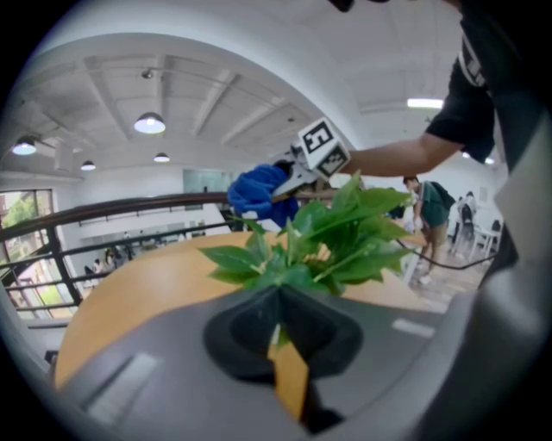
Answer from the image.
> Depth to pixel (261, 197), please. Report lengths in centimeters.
23.5 centimeters.
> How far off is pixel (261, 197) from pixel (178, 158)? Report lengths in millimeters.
6584 millimeters.
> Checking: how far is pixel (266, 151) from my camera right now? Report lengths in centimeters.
645.3 centimeters.
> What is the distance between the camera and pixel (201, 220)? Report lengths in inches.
236.3 inches.
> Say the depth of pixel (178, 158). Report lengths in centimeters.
452.2 centimeters.
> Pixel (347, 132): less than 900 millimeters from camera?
No.
